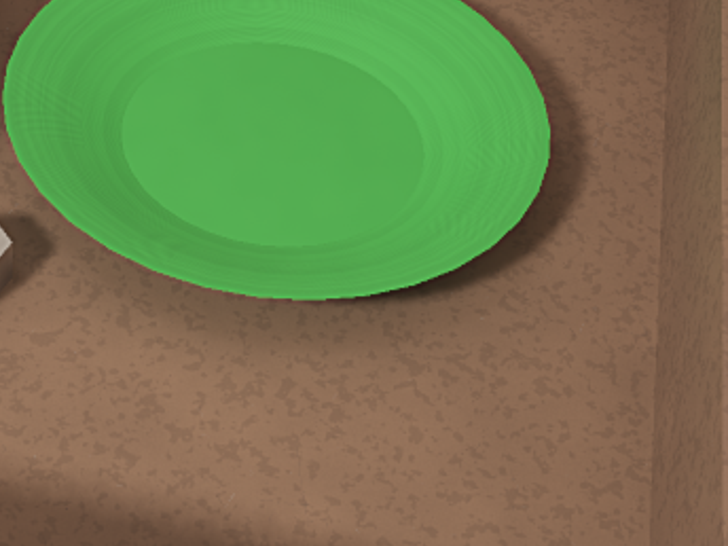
Tell me how far into the scene the plate at <276, 119> sits, measured from the camera. Answer in inches. Answer in JSON. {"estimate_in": 23.2}
Tell me how far into the scene pixel <202, 415> sits, measured from the camera. Answer in inches. Answer in JSON. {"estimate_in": 19.4}
Tell me how far into the scene pixel <242, 470> sits, measured from the camera. Answer in inches. Answer in JSON. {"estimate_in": 18.9}
Tell me how far into the scene pixel <335, 70> sits, measured from the camera. Answer in inches. Answer in JSON. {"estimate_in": 24.2}
Tell me how far into the scene pixel <149, 147> sits, measured from the camera. Answer in inches. Answer in JSON. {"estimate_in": 22.4}
Tell me how far into the scene pixel <92, 108> sits, measured from the camera. Answer in inches. Answer in JSON. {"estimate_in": 22.6}
